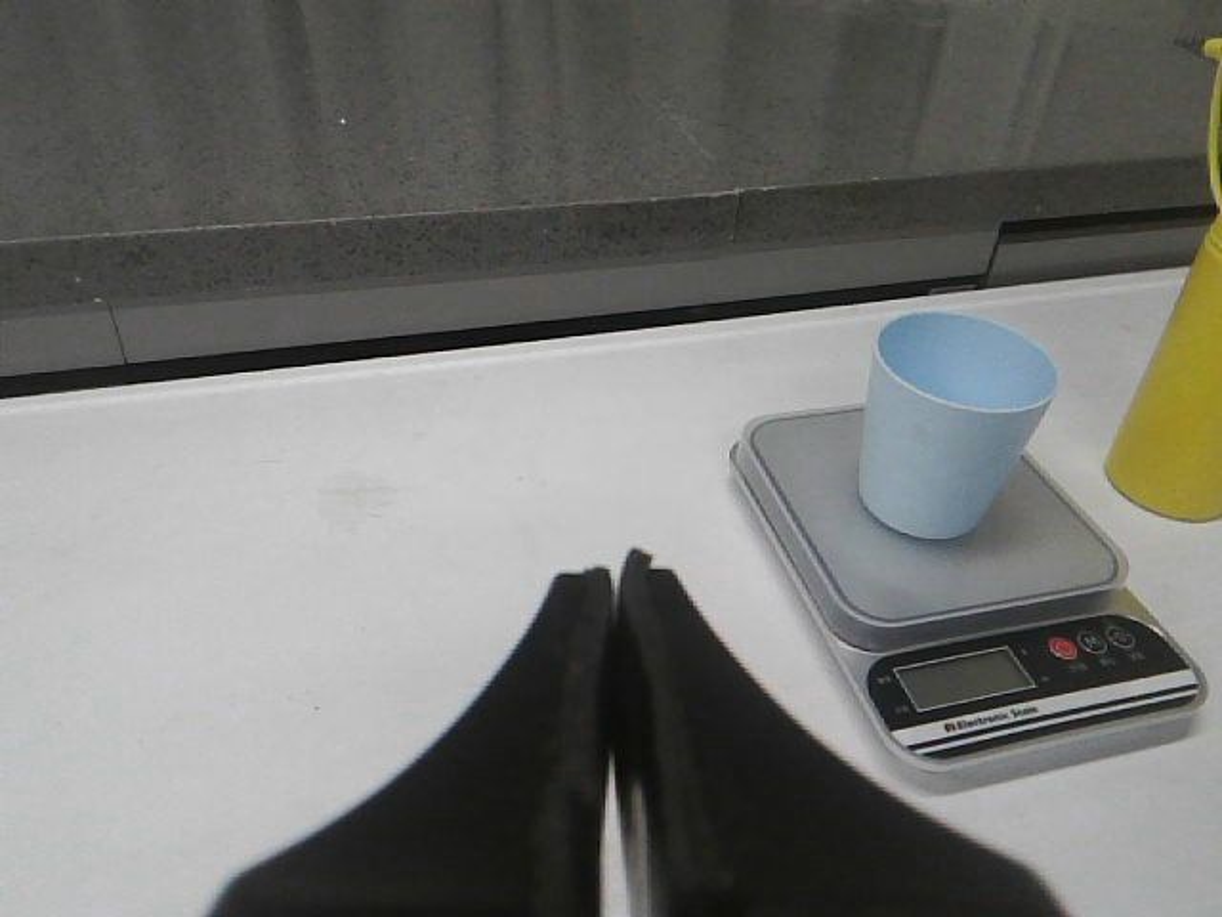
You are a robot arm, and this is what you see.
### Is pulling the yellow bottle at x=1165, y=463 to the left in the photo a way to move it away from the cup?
no

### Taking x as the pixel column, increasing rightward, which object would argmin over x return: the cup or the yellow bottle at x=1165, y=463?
the cup

